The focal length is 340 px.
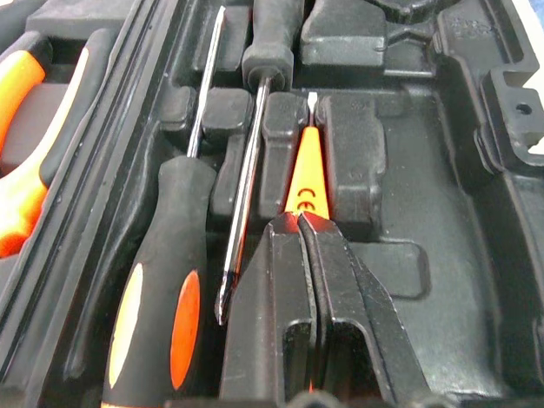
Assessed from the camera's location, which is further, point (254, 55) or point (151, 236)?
point (254, 55)

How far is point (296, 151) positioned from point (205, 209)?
1.45 inches

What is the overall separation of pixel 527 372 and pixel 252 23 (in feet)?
0.544

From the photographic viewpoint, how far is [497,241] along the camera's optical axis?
0.107m

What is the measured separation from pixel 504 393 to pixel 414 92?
0.365ft

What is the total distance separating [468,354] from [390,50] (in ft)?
0.389

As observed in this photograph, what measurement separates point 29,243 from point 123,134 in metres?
0.044

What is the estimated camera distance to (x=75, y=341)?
0.288 ft

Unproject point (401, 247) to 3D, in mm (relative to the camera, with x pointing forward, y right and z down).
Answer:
(113, 42, 14)

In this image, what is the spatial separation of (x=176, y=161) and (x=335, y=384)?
80 millimetres

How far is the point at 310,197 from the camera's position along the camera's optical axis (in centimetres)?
10.8

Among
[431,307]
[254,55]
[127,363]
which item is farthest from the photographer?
[254,55]

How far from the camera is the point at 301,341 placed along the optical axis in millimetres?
72

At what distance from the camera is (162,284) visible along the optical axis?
9.1 cm

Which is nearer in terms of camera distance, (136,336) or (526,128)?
(136,336)

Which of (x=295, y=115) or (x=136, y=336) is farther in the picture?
(x=295, y=115)

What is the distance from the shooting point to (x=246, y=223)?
0.106 meters

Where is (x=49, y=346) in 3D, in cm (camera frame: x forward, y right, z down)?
(8.3, -5.5, 3.6)

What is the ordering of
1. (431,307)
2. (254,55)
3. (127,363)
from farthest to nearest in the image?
(254,55) → (431,307) → (127,363)

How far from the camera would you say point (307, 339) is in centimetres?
7.2

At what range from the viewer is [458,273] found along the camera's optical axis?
10.8 centimetres

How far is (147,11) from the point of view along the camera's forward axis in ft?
0.485

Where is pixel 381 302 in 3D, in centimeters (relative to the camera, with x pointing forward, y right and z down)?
(9.4, 3.0, 2.7)
